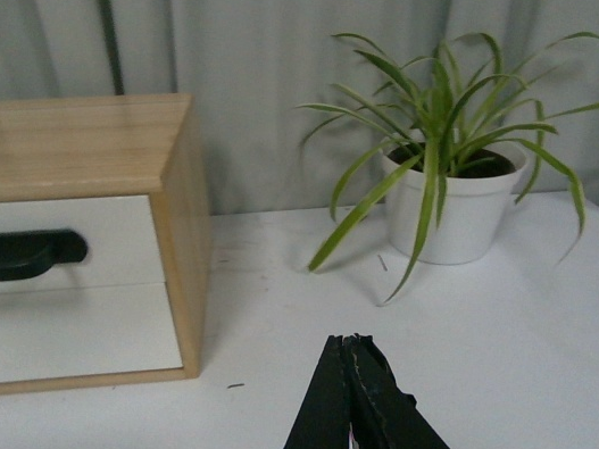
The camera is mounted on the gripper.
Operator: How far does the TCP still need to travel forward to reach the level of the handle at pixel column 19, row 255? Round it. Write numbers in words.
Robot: nineteen centimetres
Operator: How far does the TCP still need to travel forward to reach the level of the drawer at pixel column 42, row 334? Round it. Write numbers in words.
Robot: twenty-two centimetres
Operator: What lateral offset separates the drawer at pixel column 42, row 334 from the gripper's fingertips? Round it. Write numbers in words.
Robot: twenty-two centimetres to the left
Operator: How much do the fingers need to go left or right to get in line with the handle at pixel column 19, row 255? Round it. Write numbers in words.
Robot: twenty centimetres to the left
